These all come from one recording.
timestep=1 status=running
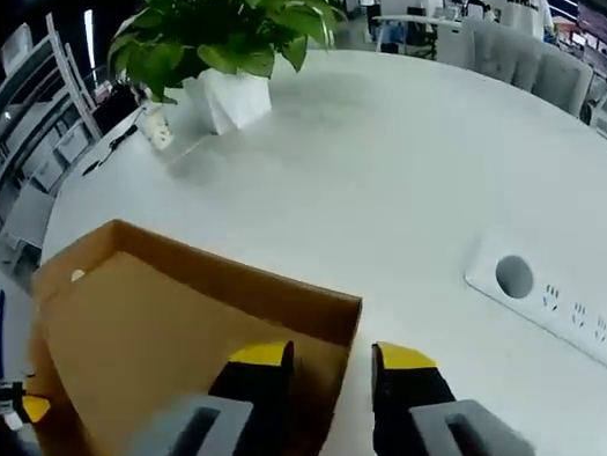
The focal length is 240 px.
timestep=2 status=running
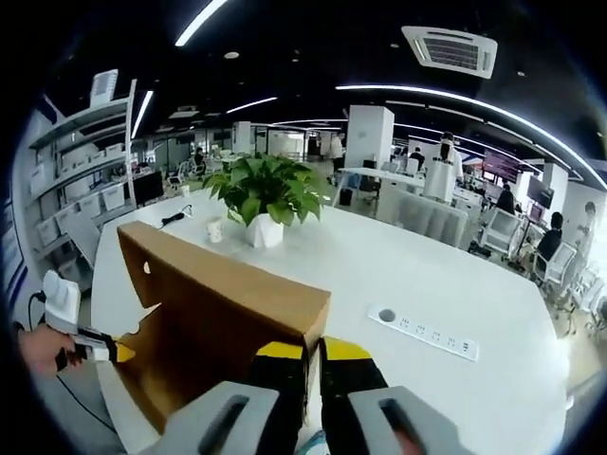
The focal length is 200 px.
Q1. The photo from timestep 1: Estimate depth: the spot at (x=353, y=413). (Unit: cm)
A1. 12.5

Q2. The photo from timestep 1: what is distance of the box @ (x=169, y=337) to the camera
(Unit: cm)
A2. 16.8

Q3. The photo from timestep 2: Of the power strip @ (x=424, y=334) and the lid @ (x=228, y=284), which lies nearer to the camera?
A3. lid

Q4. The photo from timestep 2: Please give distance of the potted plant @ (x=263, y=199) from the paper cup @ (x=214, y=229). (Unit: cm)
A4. 24.2

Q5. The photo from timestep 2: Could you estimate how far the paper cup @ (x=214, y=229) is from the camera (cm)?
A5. 65.0

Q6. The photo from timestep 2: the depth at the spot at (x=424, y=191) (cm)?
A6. 226.6

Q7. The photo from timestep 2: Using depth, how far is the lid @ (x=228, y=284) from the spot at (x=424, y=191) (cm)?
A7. 272.0

